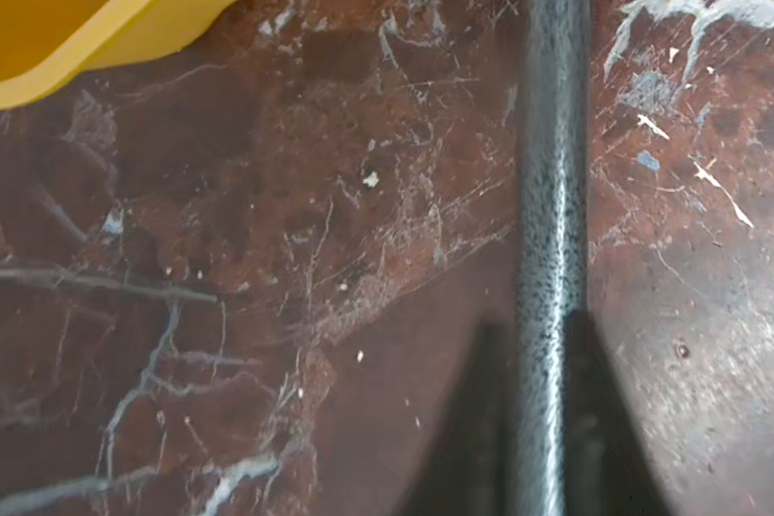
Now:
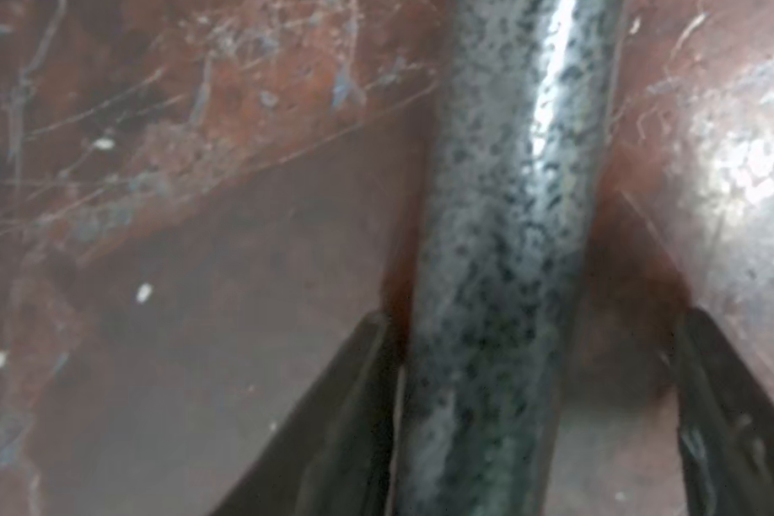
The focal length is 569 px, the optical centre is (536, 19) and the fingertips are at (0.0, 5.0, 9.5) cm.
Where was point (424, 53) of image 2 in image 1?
[469, 236]
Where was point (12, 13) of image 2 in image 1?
[308, 233]
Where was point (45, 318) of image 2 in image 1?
[320, 371]
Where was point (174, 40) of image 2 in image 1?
[369, 239]
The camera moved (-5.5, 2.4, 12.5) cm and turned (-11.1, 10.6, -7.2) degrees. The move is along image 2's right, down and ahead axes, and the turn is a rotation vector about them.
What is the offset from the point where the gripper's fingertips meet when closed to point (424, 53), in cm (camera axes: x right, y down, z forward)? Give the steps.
Match in image 1: (469, 236)
Lens distortion: small
With the camera's turn undone = (469, 236) rotated by (11.1, -10.6, 7.2) degrees = (345, 107)
Shift in x = 345 - 424 = -79 px
Pixels from centre = 345 - 536 = -191 px
Depth = (focal length * move right - pixels from centre * move ahead) / shift = (569 * (-5.5) - (-191) * 12.5) / (-79) = (-3129.5 - (-2387.5)) / (-79) = -742 / (-79) = 9.4 cm
Right of the camera = (x - centre x) * depth / focal length = (424 - 536) * 9.4 / 569 = -1.9 cm
Down from the camera = (y - centre y) * depth / focal length = (53 - 19) * 9.4 / 569 = 0.6 cm
Offset = (right, down, depth) - fingertips = (-1.9, 0.6, 9.4) - (0.0, 5.0, 9.5) = (-1.9, -4.4, -0.1) cm
If I closed now, would that point be between the fingertips? no
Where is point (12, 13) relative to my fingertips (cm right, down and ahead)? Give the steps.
Match in image 1: (308, 233)
Lens distortion: small
With the camera's turn undone = (308, 233) rotated by (11.1, -10.6, 7.2) degrees = (170, 91)
Shift in x = 170 - 12 = 158 px
Pixels from centre = 170 - 536 = -366 px
Depth = (focal length * move right - pixels from centre * move ahead) / shift = (569 * (-5.5) - (-366) * 12.5) / 158 = (-3129.5 - (-4575)) / 158 = 1445.5 / 158 = 9.1 cm
Right of the camera = (x - centre x) * depth / focal length = (12 - 536) * 9.1 / 569 = -8.4 cm
Down from the camera = (y - centre y) * depth / focal length = (13 - 19) * 9.1 / 569 = -0.1 cm
Offset = (right, down, depth) - fingertips = (-8.4, -0.1, 9.1) - (0.0, 5.0, 9.5) = (-8.4, -5.1, -0.4) cm
If I closed now, would that point be between the fingertips? no
